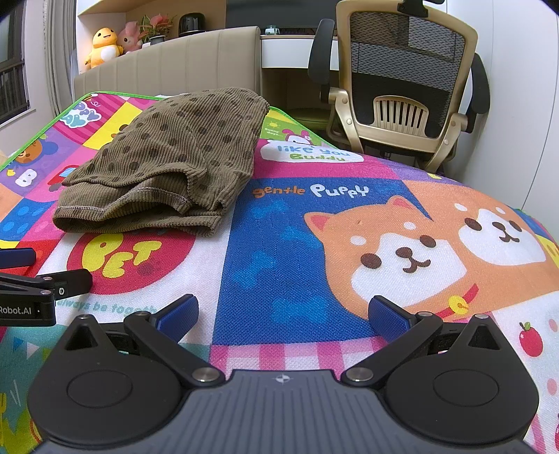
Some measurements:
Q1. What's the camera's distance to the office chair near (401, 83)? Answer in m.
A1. 0.729 m.

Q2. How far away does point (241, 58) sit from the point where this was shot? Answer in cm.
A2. 103.0 cm.

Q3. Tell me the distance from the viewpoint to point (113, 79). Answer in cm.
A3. 114.5 cm.

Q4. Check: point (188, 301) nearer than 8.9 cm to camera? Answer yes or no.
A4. No.

